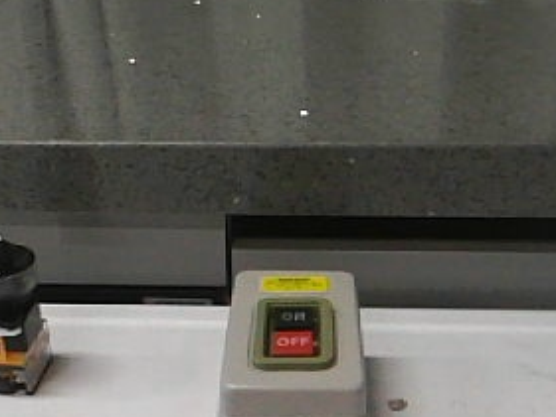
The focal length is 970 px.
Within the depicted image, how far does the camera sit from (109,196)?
497 millimetres

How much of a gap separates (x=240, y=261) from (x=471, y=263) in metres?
0.121

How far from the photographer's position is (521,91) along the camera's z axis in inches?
22.14

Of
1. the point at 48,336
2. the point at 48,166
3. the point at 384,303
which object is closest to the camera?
the point at 48,336

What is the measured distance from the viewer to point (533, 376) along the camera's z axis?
0.466m

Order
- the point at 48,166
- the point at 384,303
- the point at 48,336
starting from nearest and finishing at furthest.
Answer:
1. the point at 48,336
2. the point at 48,166
3. the point at 384,303

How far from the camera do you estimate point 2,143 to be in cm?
49.0

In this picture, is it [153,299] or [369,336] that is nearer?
[369,336]

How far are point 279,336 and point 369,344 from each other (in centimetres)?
10.6

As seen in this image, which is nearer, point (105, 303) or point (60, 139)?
point (60, 139)

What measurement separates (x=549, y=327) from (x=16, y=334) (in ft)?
0.879

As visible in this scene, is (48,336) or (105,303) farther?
(105,303)

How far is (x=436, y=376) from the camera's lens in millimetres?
465

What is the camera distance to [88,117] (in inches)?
20.76

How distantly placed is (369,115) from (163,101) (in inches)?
4.59

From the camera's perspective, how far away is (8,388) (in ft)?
1.462

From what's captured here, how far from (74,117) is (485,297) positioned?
0.241m

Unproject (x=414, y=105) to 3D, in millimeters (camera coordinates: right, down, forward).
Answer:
(74, -55, 541)

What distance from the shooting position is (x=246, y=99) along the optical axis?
55.7cm

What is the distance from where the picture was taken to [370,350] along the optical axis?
48.6 centimetres

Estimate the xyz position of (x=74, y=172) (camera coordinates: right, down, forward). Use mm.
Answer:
(-104, -18, 492)

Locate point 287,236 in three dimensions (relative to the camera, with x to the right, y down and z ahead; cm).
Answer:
(0.5, 1.5, 51.8)

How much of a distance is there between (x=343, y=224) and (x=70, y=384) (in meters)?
0.165
